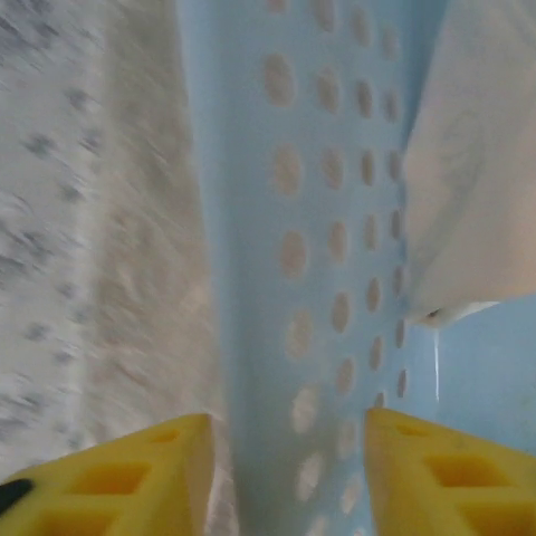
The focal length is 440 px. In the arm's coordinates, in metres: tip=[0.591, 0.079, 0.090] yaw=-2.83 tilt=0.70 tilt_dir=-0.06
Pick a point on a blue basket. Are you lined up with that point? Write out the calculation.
Blue basket: pixel (305, 223)
Spot straight below the gripper: (288, 433)
Gap right in the picture ≈ 0.000 m
Gap up in the picture ≈ 0.044 m
Picture right, in the arm's axes = (cos(yaw), sin(yaw)) = (cos(-2.83), sin(-2.83)) = (-0.952, -0.307)
Picture up, in the arm's axes = (-sin(yaw), cos(yaw)) = (0.307, -0.952)
Move = gap right × picture right + gap up × picture up = 0.000 × (-0.952, -0.307) + 0.044 × (0.307, -0.952) = (0.014, -0.042) m
New position = tip + move = (0.591, 0.079) + (0.014, -0.042) = (0.605, 0.037) m
Length of the move = √(0.014² + (-0.042)²) = 0.044 m
Lined up (within 0.02 m)? 0.044 ≥ 0.02, so no
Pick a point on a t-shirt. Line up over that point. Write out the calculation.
T-shirt: pixel (528, 168)
Spot straight below the gripper: (288, 433)
Gap right in the picture ≈ 0.030 m
Gap up in the picture ≈ 0.055 m
Picture right, in the arm's axes = (cos(yaw), sin(yaw)) = (cos(-2.83), sin(-2.83)) = (-0.952, -0.307)
Picture up, in the arm's axes = (-sin(yaw), cos(yaw)) = (0.307, -0.952)
Move = gap right × picture right + gap up × picture up = 0.030 × (-0.952, -0.307) + 0.055 × (0.307, -0.952) = (-0.012, -0.062) m
New position = tip + move = (0.591, 0.079) + (-0.012, -0.062) = (0.579, 0.017) m
Length of the move = √((-0.012)² + (-0.062)²) = 0.063 m
Lined up before the move (within 0.02 m)? 0.063 ≥ 0.02, so no
